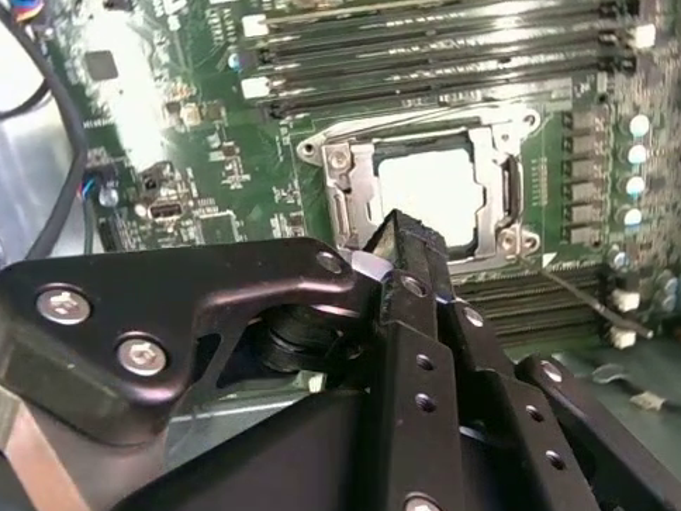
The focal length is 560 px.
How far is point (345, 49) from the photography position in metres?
0.223

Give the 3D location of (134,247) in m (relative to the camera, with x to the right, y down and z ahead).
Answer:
(-0.093, -0.004, 0.257)

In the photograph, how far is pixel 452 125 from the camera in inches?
9.28

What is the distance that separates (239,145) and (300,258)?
13.9 centimetres

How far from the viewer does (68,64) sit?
0.227 meters

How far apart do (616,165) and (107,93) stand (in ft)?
0.721

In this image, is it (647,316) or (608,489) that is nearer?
(608,489)

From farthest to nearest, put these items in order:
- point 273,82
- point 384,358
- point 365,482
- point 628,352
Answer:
point 628,352
point 273,82
point 384,358
point 365,482

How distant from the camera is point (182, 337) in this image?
0.079 meters

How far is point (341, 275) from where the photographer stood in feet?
0.383

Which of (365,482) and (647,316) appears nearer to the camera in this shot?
(365,482)

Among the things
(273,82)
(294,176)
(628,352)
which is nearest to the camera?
(273,82)

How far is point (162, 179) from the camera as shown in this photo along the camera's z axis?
9.61 inches

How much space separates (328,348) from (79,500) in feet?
0.194

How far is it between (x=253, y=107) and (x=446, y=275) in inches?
4.91

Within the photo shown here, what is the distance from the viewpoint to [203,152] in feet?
0.791

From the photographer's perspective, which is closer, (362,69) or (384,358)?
(384,358)

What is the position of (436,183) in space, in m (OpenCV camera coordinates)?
(0.041, -0.031, 0.239)

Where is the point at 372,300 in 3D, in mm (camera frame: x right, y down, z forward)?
(7, 10, 124)

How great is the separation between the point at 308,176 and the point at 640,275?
168 mm

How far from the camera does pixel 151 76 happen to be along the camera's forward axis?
0.753ft

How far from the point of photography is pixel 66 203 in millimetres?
211

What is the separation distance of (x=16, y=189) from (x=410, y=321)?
22.3 centimetres
